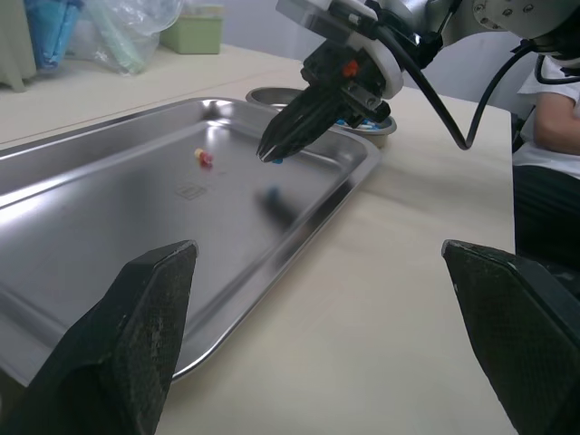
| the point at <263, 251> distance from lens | 220 millimeters. |
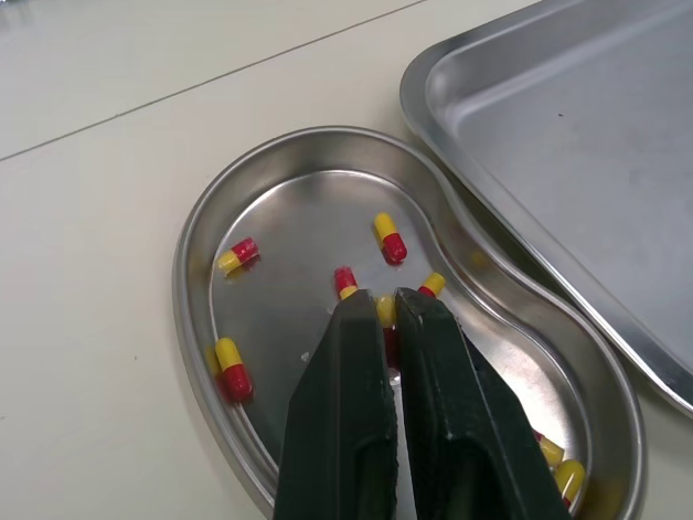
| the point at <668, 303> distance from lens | 165 millimeters. |
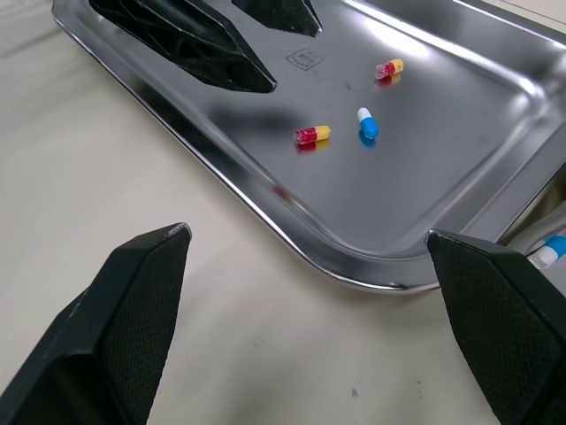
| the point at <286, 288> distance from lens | 142 millimeters. |
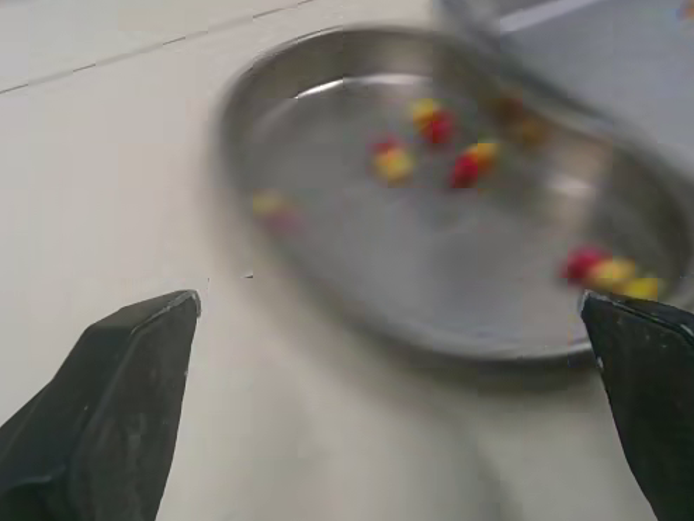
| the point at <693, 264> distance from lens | 143 millimeters. |
